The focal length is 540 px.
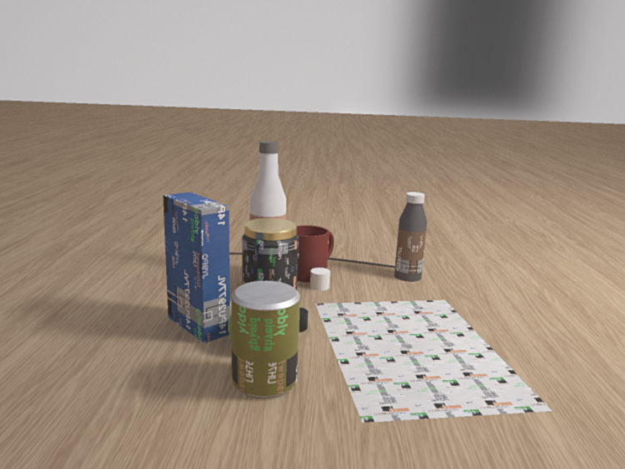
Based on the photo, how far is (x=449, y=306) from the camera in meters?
0.838

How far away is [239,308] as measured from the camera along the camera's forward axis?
558 millimetres

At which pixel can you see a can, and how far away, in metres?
[264, 338], 0.557 metres

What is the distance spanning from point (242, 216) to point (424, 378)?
771 millimetres

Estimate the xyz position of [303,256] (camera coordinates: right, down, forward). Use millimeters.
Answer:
(-15, 36, 900)

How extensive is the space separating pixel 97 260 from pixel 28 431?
499 mm

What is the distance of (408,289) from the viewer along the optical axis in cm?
89.8

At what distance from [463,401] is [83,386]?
0.417 meters

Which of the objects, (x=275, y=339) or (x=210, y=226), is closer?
(x=275, y=339)

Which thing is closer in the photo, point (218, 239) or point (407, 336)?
point (218, 239)

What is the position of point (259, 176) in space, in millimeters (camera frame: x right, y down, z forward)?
(-85, -93, 870)

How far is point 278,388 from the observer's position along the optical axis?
57.9 centimetres

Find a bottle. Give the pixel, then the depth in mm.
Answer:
[411, 239], 913 mm

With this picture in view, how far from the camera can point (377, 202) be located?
151.6cm

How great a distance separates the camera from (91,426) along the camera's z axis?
1.719 feet

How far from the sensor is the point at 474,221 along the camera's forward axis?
1357 millimetres

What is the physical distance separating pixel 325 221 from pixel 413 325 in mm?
570

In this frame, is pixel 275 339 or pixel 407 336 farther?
pixel 407 336

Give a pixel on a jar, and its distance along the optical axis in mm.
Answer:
[270, 251], 791 mm

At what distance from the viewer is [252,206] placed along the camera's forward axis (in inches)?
34.50

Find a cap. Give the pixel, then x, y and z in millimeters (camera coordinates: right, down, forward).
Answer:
[320, 278], at (12, 72, 874)
